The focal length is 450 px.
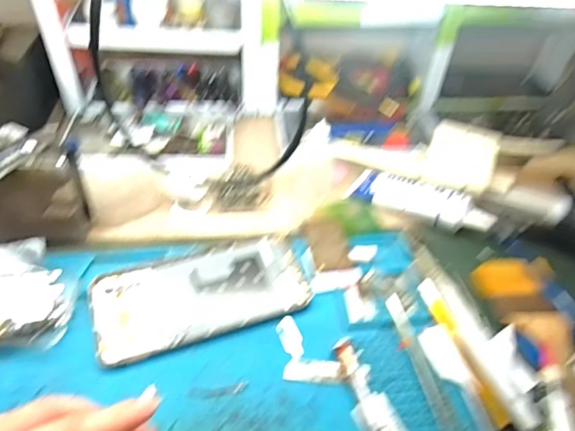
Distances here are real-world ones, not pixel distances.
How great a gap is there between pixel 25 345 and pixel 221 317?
0.445ft

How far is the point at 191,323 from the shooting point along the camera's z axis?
341 mm

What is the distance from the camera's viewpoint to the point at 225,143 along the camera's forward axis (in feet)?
1.65

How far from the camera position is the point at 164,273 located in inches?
14.41

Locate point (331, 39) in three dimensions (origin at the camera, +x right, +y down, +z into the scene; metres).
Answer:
(0.057, -0.231, 0.597)

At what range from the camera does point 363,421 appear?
29.8 centimetres

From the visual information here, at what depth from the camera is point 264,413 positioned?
0.30 m

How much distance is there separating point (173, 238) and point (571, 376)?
13.03 inches

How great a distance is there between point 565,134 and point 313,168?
0.974 ft

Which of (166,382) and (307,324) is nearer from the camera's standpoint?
(166,382)

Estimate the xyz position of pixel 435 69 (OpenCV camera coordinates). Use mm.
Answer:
(172, -170, 529)

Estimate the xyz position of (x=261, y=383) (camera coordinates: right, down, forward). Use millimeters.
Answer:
(-18, 117, 315)

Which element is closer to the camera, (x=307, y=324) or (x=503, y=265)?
(x=307, y=324)

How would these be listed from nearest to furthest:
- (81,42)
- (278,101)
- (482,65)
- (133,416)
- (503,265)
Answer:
(133,416)
(503,265)
(81,42)
(278,101)
(482,65)

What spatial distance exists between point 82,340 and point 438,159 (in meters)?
0.34

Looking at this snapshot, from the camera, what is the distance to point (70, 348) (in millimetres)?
321

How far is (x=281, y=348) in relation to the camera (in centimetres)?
33.7

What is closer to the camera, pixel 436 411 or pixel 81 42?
pixel 436 411

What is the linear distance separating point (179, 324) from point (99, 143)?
25.7 centimetres

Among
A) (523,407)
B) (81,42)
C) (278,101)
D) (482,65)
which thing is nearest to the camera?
(523,407)

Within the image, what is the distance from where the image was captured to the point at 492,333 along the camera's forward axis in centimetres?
34.3

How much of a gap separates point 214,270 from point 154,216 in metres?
0.10

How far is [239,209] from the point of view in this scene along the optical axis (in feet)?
1.45
